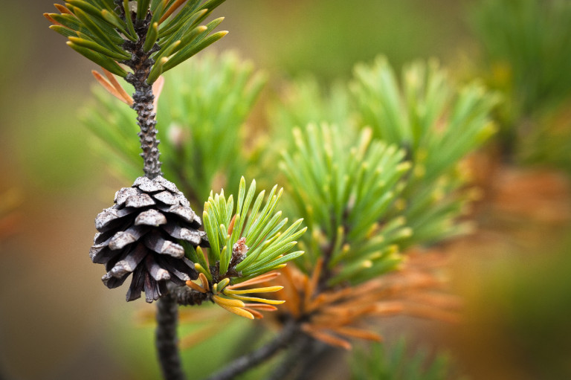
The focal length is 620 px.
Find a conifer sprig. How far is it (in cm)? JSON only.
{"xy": [347, 200], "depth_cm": 25.1}
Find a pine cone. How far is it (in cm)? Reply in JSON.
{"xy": [147, 239], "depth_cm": 19.4}
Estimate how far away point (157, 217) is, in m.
0.187
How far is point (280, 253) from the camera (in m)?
0.196
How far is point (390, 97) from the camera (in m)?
0.305
